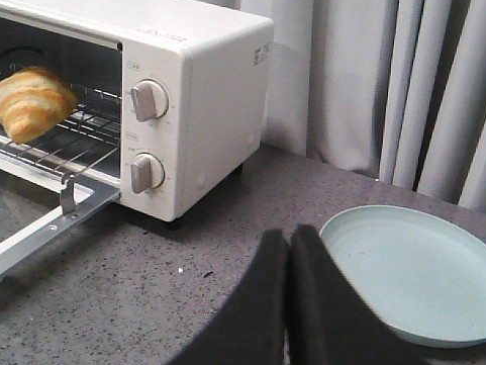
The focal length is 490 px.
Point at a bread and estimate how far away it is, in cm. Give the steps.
Pixel: (30, 100)
Edge pixels: (14, 74), (51, 129)
Span in the image = sqrt((51 - 14)^2 + (129 - 74)^2) = 66 px
Actual span: about 7.3 cm
Distance = focal length * actual span / span in the image = 490 * 7.3 / 66 = 54.2 cm
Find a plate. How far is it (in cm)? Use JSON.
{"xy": [427, 277], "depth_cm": 51.8}
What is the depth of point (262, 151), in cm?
73.9
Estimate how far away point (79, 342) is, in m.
0.387
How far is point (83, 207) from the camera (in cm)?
48.1
